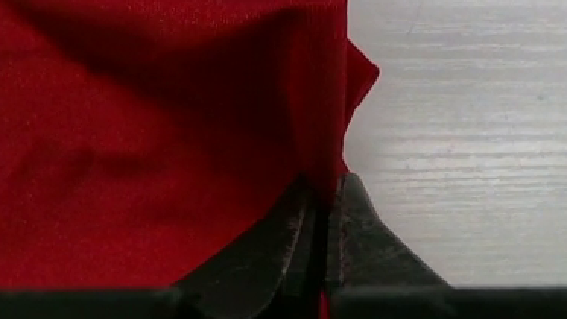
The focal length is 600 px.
- Exercise: find the lateral displacement from the fingertips to the red cloth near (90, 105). Use centimetres.
= left 6.3
- Robot self-check: advance 0.8 centimeters in gripper direction; still short of the red cloth? Write 1 for yes and 0 for no.
= 1
